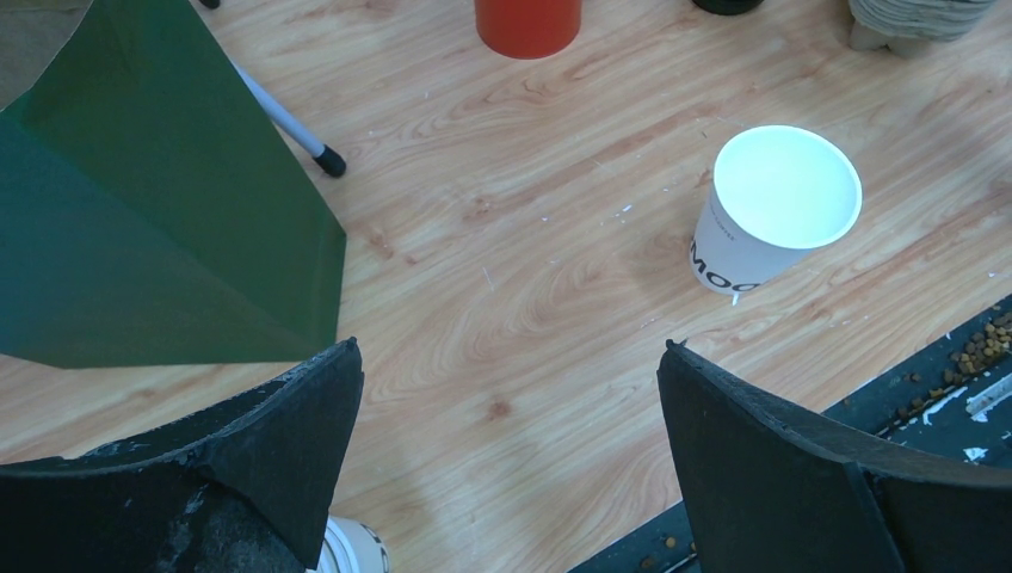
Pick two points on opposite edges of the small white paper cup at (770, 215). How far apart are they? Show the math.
Real size ≈ 8.5 cm
Opposite edges: (728, 143), (798, 261)
Size in the image = √((798 - 728)² + (261 - 143)²) = 137 px
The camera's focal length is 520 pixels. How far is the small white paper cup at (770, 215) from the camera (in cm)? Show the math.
Distance = focal length · real size / size in the image = 520 · 8.5 / 137 = 32.3 cm
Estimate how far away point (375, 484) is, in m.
0.363
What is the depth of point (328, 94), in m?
0.494
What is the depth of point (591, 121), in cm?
47.1
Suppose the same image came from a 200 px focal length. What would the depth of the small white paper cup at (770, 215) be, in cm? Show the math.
Distance = focal length · real size / size in the image = 200 · 8.5 / 137 = 12.4 cm
